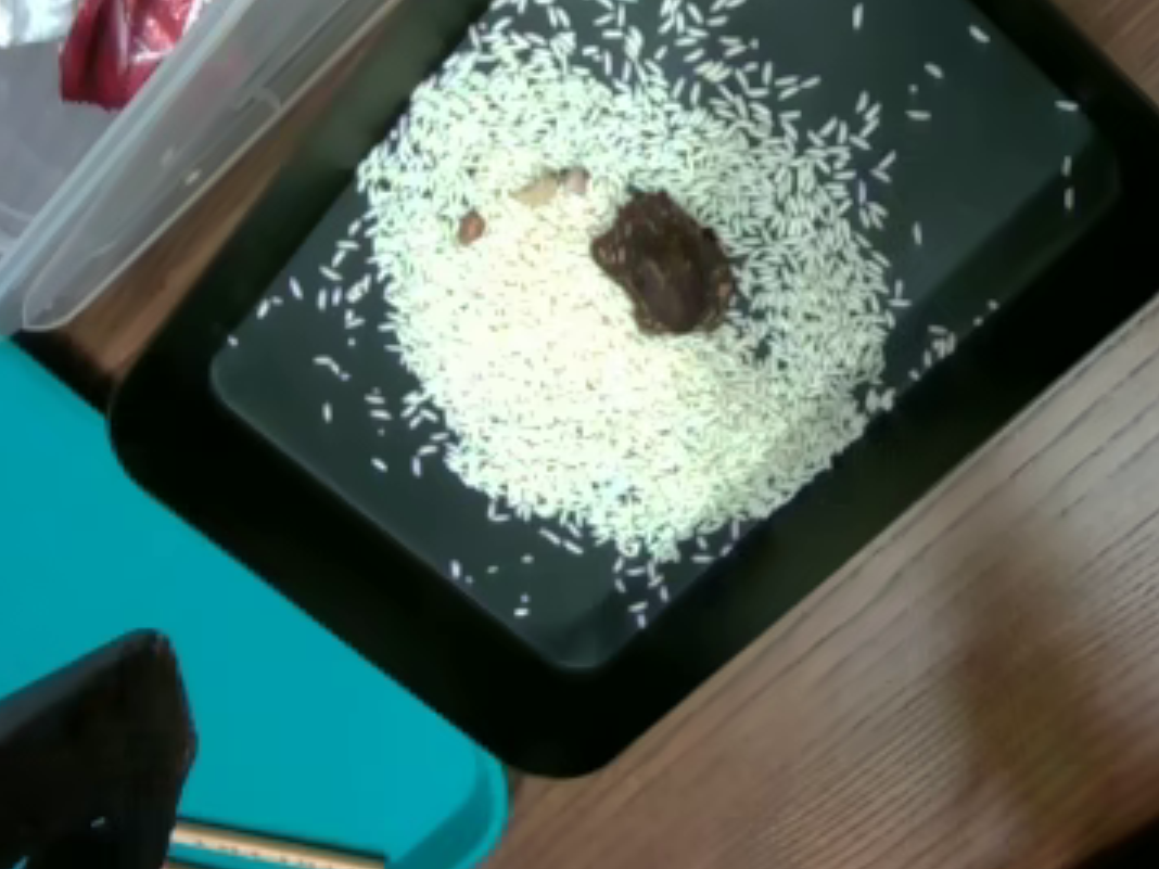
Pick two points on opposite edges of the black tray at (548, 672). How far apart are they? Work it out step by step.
True size ≈ 20.1 cm
Opposite edges: (386, 31), (881, 526)
Size in the image = √((881 − 386)² + (526 − 31)²) = 700 px
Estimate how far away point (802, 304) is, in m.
0.315
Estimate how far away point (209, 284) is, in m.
0.327
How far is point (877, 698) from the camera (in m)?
0.365
